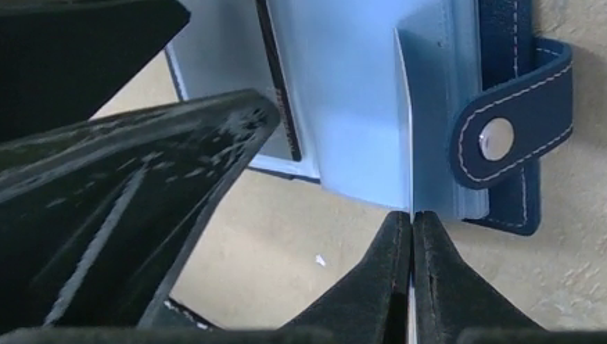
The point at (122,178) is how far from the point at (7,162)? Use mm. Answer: 23 mm
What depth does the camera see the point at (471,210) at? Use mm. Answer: 180 mm
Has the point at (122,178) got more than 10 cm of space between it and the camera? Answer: yes
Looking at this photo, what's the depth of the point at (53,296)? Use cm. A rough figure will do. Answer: 15 cm
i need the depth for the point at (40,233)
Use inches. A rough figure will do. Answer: 6 in
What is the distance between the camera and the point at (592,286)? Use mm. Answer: 172 mm
